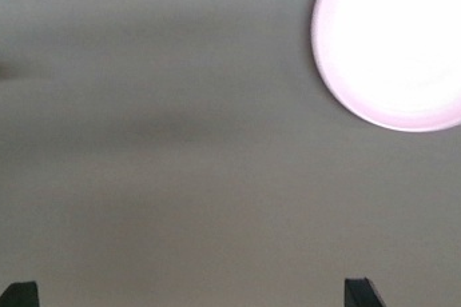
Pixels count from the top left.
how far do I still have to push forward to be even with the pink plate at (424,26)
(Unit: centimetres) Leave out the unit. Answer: 33.4
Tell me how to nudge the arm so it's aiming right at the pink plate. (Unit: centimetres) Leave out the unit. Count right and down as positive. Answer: [20.1, -9.2]
